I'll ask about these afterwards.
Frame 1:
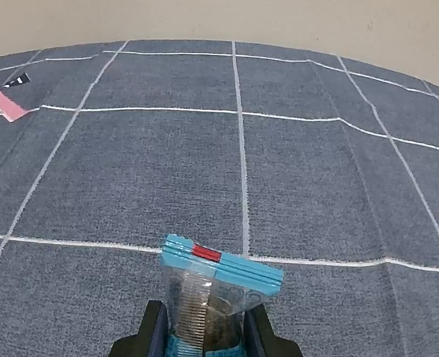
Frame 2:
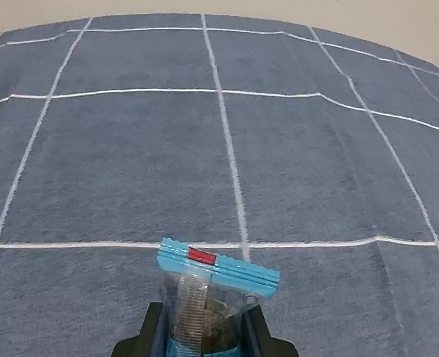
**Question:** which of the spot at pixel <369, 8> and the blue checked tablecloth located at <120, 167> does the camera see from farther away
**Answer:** The spot at pixel <369, 8>.

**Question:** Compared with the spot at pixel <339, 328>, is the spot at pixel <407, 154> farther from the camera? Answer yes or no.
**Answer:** Yes.

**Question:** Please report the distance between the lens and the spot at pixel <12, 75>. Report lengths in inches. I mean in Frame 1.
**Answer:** 11.8 inches.

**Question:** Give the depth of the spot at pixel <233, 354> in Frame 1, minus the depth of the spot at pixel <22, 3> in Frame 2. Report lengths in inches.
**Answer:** -7.6 inches.

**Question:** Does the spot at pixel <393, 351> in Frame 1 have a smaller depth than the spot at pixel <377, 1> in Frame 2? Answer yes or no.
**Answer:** Yes.

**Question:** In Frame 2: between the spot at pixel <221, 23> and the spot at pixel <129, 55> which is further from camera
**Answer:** The spot at pixel <221, 23>.

